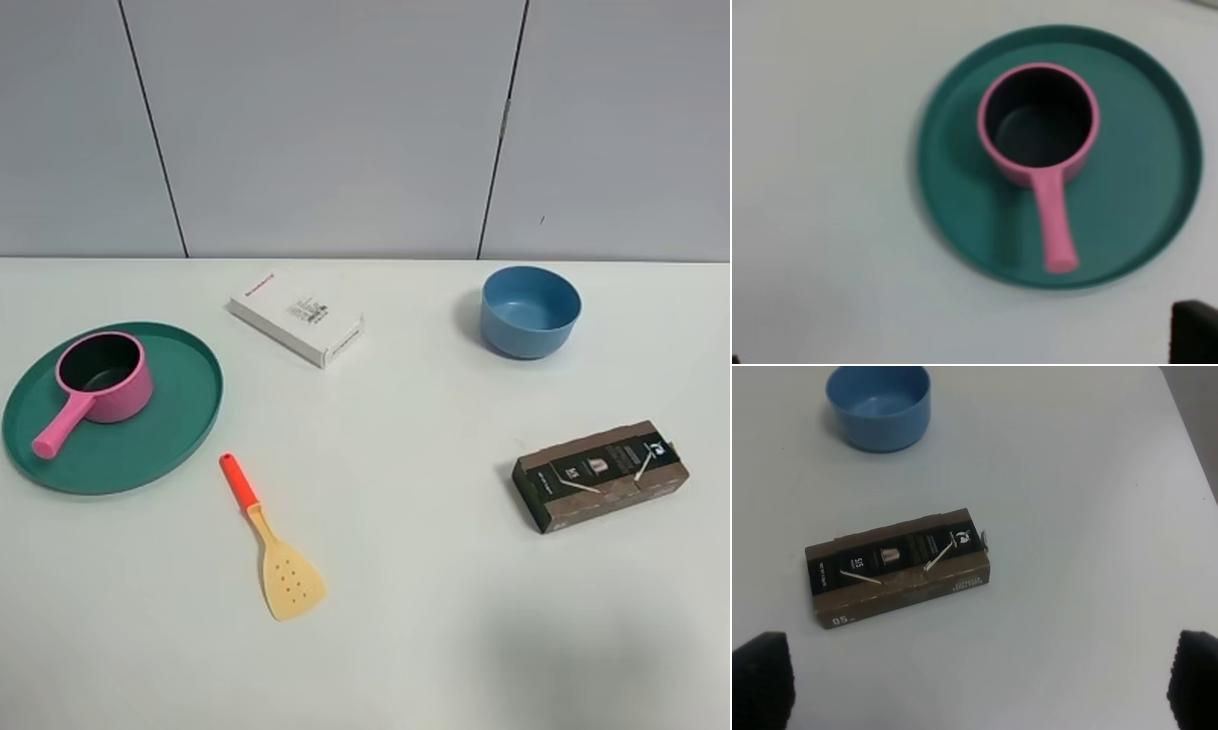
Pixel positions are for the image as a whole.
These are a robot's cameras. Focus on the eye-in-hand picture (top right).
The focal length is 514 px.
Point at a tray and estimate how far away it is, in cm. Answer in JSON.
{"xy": [1142, 170], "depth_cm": 42.1}
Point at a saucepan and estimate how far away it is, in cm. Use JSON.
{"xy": [1040, 127], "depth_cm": 44.5}
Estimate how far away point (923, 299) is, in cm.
43.0
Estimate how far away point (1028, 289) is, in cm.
41.6
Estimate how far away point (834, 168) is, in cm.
47.5
